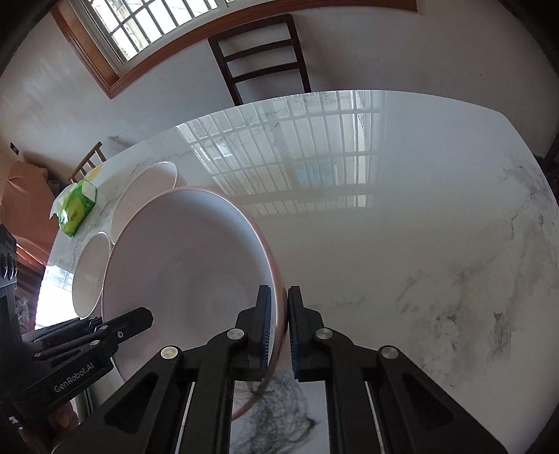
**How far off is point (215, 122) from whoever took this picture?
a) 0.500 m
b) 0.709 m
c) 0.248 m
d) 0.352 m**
d) 0.352 m

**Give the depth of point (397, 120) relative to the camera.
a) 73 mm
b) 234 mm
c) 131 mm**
b) 234 mm

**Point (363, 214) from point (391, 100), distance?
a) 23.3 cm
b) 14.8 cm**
a) 23.3 cm

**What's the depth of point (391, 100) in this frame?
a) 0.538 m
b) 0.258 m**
b) 0.258 m

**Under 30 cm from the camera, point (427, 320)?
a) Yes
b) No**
a) Yes

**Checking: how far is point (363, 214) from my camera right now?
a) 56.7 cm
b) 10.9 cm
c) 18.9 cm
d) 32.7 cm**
c) 18.9 cm

